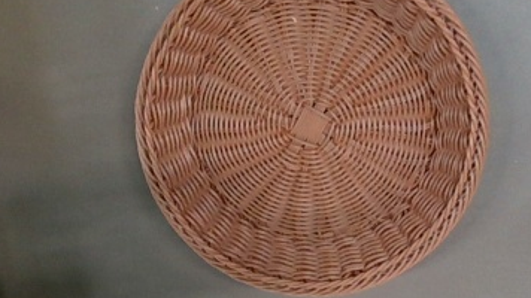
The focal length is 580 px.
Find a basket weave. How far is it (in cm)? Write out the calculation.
Location: (313, 106)
Edges: (137, 119), (486, 119)
Size in the image = 486 - 137 = 349 px
True size: about 28.9 cm
Depth = focal length * true size / size in the image = 580 * 28.9 / 349 = 48.0 cm
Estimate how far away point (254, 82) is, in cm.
51.3
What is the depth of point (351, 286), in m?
0.509
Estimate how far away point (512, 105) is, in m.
0.512
